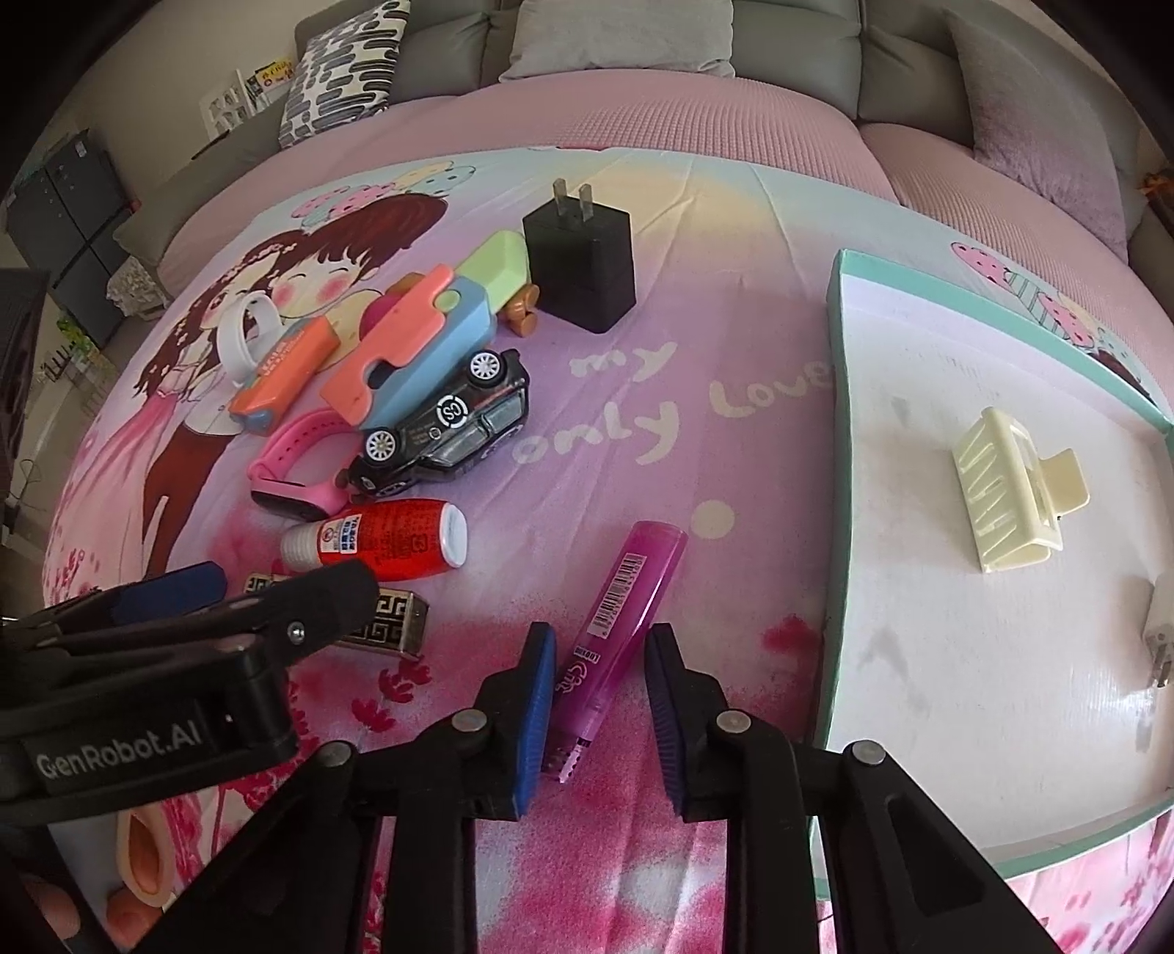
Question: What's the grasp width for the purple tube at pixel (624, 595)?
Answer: 1.5 centimetres wide.

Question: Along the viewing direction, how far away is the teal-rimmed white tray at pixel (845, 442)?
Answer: Approximately 11.9 centimetres.

